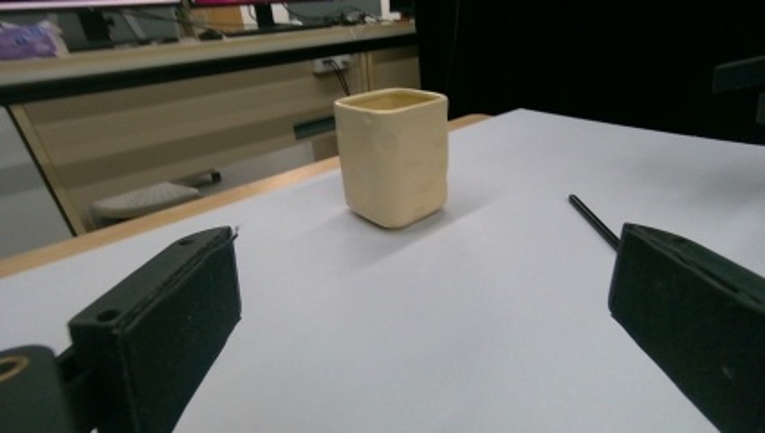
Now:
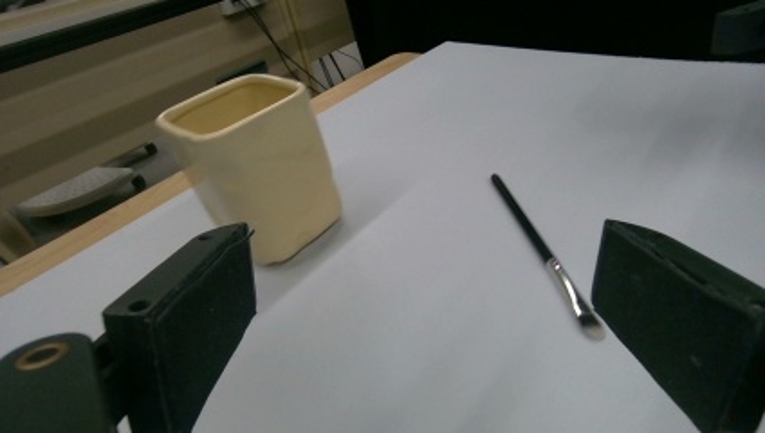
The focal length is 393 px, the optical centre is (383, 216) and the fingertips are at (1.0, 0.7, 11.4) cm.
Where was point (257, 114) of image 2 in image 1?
[417, 105]
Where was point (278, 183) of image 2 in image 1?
[415, 160]
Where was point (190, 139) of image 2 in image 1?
[369, 113]
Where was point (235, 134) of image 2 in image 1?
[403, 114]
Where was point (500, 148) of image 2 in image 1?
[574, 181]
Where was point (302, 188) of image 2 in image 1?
[428, 171]
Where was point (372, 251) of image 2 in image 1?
[472, 232]
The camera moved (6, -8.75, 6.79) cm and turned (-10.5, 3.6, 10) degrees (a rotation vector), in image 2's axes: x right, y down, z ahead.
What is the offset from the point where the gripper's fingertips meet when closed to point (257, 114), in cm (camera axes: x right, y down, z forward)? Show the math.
Match in image 1: (417, 105)
Lens distortion: small
Without the rotation = (417, 105) rotated by (10.5, -3.6, -10) degrees = (366, 20)
Parallax in x = 366 - 257 = 109 px
Pixels from centre = 366 - 383 = -17 px
Depth = (focal length * move right - pixels from centre * move ahead) / parallax = (393 * 6 - (-17) * 6.79) / 109 = (2358 - (-115.43)) / 109 = 2473.43 / 109 = 22.7 cm
Right of the camera = (x - centre x) * depth / focal length = (257 - 383) * 22.7 / 393 = -7.3 cm
Down from the camera = (y - centre y) * depth / focal length = (114 - 216) * 22.7 / 393 = -5.9 cm
Offset = (right, down, depth) - fingertips = (-7.3, -5.9, 22.7) - (1.0, 0.7, 11.4) = (-8.3, -6.6, 11.3) cm
Between the fingers? no
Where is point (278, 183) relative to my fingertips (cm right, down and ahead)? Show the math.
Match in image 1: (415, 160)
Lens distortion: small
Without the rotation = (415, 160) rotated by (10.5, -3.6, -10) degrees = (374, 81)
Parallax in y = 81 - 183 = -102 px
Pixels from centre = 81 - 216 = -135 px
Depth = (focal length * move down - pixels from centre * move ahead) / parallax = (393 * (-8.75) - (-135) * 6.79) / (-102) = (-3438.75 - (-916.65)) / (-102) = -2522.1 / (-102) = 24.7 cm
Right of the camera = (x - centre x) * depth / focal length = (278 - 383) * 24.7 / 393 = -6.6 cm
Down from the camera = (y - centre y) * depth / focal length = (183 - 216) * 24.7 / 393 = -2.1 cm
Offset = (right, down, depth) - fingertips = (-6.6, -2.1, 24.7) - (1.0, 0.7, 11.4) = (-7.6, -2.8, 13.3) cm
Between the fingers? no
